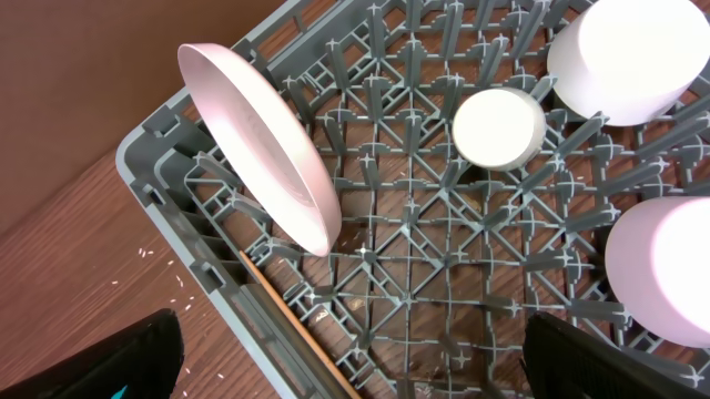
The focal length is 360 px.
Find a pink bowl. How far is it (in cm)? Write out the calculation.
Position in the image: (666, 266)
Opposite edges: (657, 197), (657, 335)
Apparent size = 335 - 197 = 138 px
Real size ≈ 10.6 cm
Depth = focal length * real size / apparent size = 360 * 10.6 / 138 = 27.7 cm
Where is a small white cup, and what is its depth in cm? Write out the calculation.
Position in the image: (500, 126)
Opposite edges: (453, 129), (545, 129)
Apparent size = 545 - 453 = 92 px
Real size ≈ 7.0 cm
Depth = focal length * real size / apparent size = 360 * 7.0 / 92 = 27.4 cm
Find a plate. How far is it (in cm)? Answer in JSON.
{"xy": [266, 155], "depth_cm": 31.8}
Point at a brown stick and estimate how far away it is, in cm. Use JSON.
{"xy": [300, 326], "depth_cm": 34.3}
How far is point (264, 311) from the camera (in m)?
0.316
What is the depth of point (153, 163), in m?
0.353
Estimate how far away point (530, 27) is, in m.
0.330
